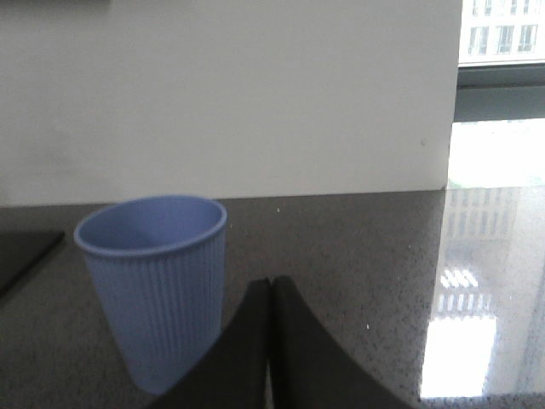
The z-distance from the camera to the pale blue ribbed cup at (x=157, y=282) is 211mm.
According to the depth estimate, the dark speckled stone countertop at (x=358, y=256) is 412mm from the camera.
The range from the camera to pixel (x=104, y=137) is 536mm.
